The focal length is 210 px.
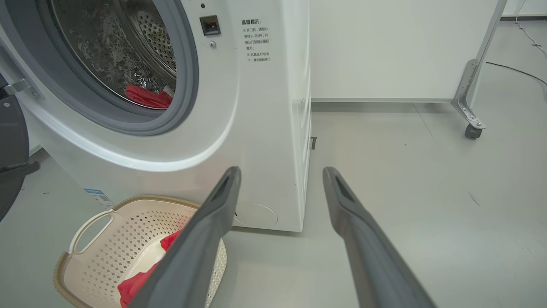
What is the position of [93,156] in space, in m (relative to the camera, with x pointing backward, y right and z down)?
(-0.423, -0.366, 0.006)

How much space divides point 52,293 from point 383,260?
739 millimetres

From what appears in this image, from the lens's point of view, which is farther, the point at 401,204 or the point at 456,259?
the point at 401,204

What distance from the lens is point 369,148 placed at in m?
0.72

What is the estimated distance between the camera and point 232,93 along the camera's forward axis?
293 millimetres

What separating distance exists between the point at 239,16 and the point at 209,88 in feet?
0.36

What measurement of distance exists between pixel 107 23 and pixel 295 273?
74.6 centimetres

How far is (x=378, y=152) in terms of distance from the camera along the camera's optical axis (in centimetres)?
70.2

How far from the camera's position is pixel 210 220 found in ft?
0.23

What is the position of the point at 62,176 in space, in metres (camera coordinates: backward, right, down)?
(-0.800, -0.829, 0.092)

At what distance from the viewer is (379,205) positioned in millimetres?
543

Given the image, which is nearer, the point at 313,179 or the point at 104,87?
the point at 104,87

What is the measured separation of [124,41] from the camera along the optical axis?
0.56 meters

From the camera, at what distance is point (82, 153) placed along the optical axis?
42.5cm

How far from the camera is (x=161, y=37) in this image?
1.963ft

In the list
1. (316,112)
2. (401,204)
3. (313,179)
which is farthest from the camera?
(316,112)

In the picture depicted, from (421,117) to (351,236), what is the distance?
3.174ft
